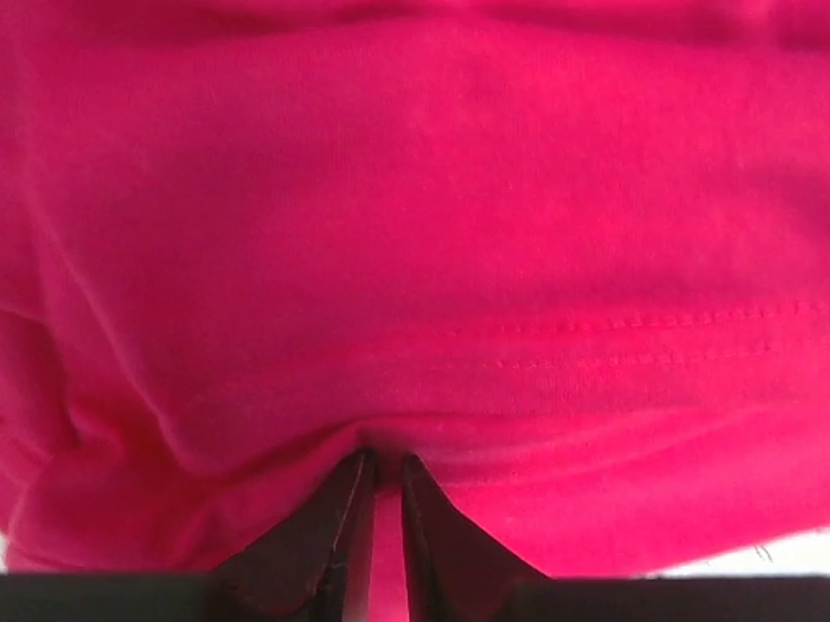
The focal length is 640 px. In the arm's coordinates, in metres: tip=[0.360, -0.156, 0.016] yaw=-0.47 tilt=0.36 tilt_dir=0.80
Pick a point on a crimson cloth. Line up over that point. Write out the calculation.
Crimson cloth: at (581, 247)
Spot straight below the gripper: (382, 466)
Offset right in the picture ~ 0.037 m
Offset up in the picture ~ 0.053 m
Picture right, in the arm's axes = (cos(yaw), sin(yaw)) = (cos(-0.47), sin(-0.47)) = (0.892, -0.453)
Picture up, in the arm's axes = (-sin(yaw), cos(yaw)) = (0.453, 0.892)
Move = offset right * picture right + offset up * picture up = 0.037 * (0.892, -0.453) + 0.053 * (0.453, 0.892) = (0.057, 0.031) m
Goal = tip + move = (0.360, -0.156) + (0.057, 0.031) = (0.417, -0.125) m
Distance to move = sqrt(0.057**2 + 0.031**2) = 0.065 m
Lined up before the move (within 0.02 m)? 0.065 >= 0.02, so no
